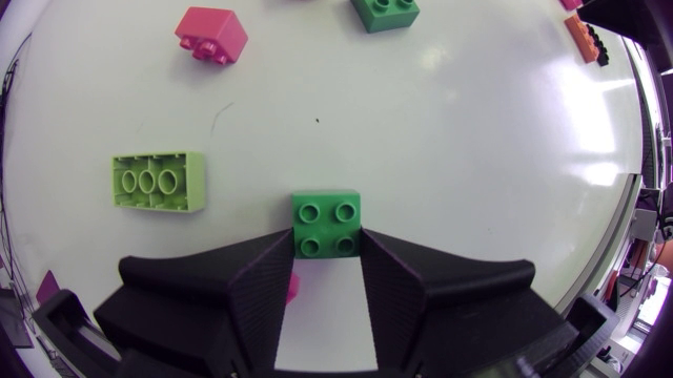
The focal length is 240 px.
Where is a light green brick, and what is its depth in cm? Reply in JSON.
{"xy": [159, 182], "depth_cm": 10.5}
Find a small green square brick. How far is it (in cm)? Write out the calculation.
Position in the image: (327, 223)
Edges: (292, 225), (359, 223)
Span in pixels = √((359 − 292)² + (225 − 223)²) = 67 px
Physical span ≈ 3.1 cm
Distance = focal length × physical span ÷ span in pixels = 240 × 3.1 ÷ 67 = 11.1 cm
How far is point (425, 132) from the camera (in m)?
0.13
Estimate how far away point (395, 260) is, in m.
0.06
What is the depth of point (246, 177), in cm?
12.8
